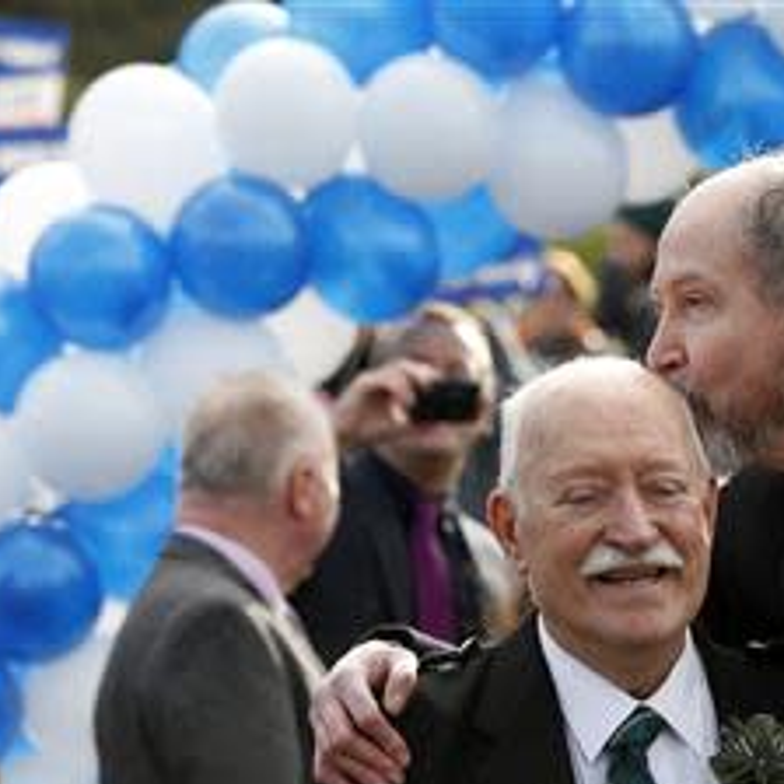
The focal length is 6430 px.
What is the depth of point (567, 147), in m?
14.12
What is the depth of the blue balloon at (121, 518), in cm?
1427.3
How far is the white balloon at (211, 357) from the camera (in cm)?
1398.4
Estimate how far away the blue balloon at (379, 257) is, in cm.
1406.2
